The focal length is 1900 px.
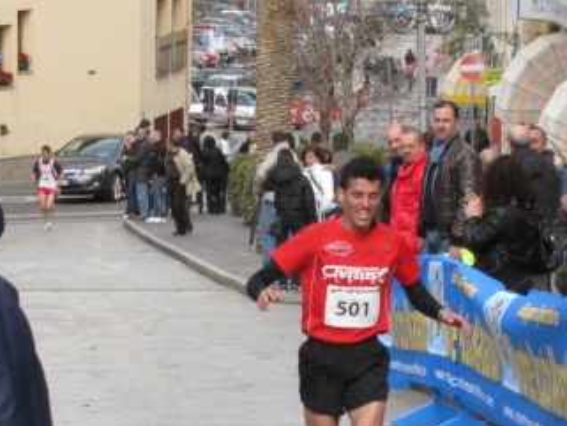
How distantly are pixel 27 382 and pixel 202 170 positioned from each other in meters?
35.1

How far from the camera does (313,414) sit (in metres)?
8.66

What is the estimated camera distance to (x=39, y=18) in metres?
54.3

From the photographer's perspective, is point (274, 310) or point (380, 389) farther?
point (274, 310)

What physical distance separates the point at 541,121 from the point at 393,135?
15618 millimetres

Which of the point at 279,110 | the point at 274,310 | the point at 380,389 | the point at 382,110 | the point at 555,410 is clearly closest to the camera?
the point at 380,389

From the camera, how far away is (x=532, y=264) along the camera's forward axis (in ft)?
40.1

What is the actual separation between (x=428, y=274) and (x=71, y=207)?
33643mm

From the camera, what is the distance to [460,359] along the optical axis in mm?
12922

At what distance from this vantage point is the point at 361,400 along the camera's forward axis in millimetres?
8590

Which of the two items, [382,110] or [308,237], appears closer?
[308,237]

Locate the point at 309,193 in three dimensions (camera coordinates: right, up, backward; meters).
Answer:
(0.31, 0.23, -22.52)

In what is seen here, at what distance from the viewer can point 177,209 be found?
34.1 m

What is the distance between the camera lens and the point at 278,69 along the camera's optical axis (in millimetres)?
31141

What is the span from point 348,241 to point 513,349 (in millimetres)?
3005

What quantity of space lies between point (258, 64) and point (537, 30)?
11004 mm

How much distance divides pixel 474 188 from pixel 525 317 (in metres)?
1.67

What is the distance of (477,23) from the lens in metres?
61.7

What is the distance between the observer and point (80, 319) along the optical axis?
2090 centimetres

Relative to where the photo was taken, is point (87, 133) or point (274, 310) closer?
point (274, 310)

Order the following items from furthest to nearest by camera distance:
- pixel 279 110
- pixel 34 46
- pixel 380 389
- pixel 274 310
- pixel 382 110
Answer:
pixel 382 110 > pixel 34 46 > pixel 279 110 > pixel 274 310 > pixel 380 389

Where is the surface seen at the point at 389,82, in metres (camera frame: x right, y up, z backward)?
(3.79, 4.66, -68.12)

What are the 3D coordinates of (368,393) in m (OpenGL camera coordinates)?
(0.38, -0.82, -8.59)
